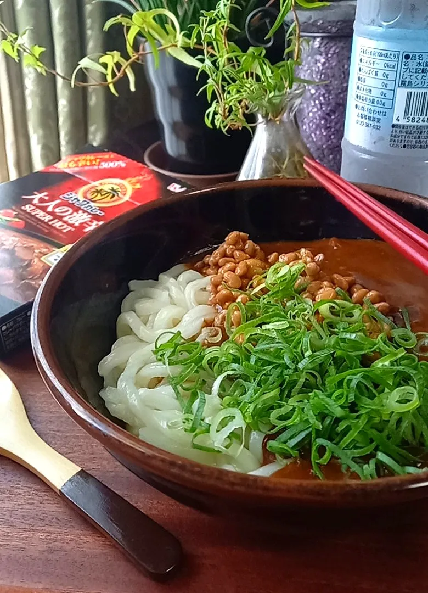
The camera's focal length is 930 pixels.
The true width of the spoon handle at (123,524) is 1.9 cm.
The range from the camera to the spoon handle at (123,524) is 45.2 cm.
